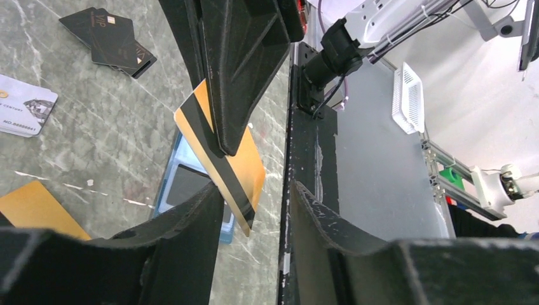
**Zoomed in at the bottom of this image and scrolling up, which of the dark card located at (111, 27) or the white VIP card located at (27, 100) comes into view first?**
the white VIP card

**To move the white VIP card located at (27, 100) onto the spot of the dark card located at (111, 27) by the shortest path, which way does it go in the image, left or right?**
right

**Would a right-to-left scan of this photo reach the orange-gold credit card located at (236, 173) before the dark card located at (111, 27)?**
yes

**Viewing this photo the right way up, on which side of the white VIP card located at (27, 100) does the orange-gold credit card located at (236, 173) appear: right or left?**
right

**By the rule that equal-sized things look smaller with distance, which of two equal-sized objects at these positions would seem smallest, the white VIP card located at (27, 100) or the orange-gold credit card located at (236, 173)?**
the white VIP card

